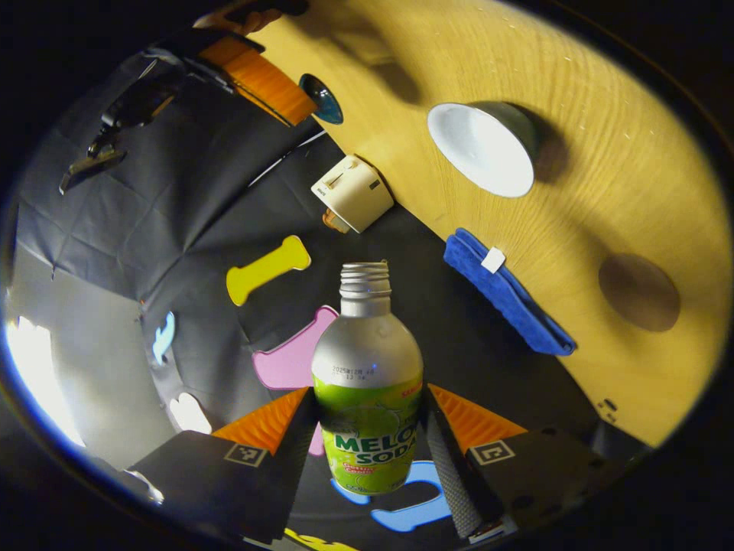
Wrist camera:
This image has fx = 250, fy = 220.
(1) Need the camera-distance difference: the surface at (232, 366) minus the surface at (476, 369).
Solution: 159 millimeters
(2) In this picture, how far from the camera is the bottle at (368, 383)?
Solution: 108 millimeters
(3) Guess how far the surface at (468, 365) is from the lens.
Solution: 453 millimeters
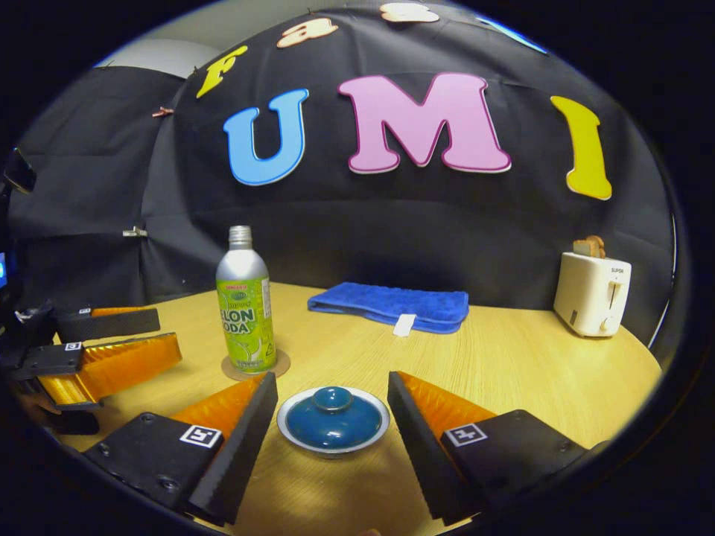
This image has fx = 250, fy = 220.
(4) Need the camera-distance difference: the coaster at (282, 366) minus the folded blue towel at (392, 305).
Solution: -243 millimeters
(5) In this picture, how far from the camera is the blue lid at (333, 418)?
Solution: 125 millimeters
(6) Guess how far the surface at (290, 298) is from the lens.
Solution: 648 millimeters
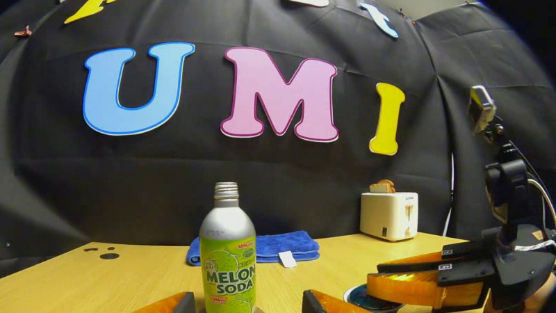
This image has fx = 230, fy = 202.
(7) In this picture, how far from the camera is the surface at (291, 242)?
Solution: 542 millimeters
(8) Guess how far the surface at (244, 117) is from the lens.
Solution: 582 millimeters
